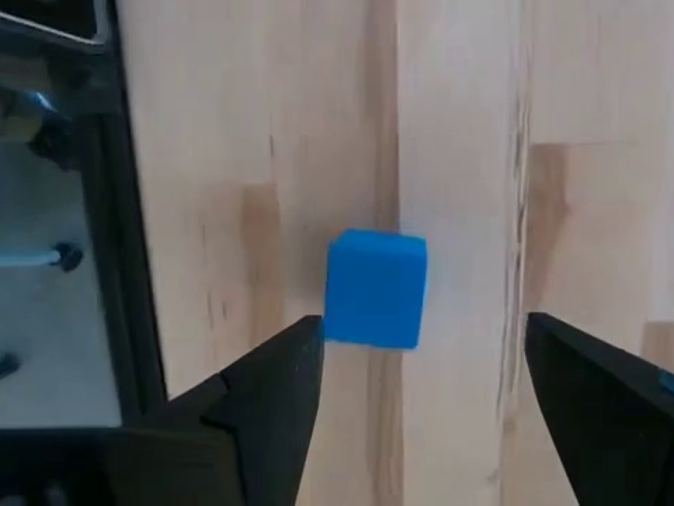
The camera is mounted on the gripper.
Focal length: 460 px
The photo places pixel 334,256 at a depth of five inches.
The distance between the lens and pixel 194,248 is seven inches.
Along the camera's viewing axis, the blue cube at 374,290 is five inches out.
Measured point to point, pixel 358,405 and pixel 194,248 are three inches apart.
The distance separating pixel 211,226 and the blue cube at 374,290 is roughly three inches.
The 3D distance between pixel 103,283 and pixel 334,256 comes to four inches.
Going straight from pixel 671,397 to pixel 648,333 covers four inches.
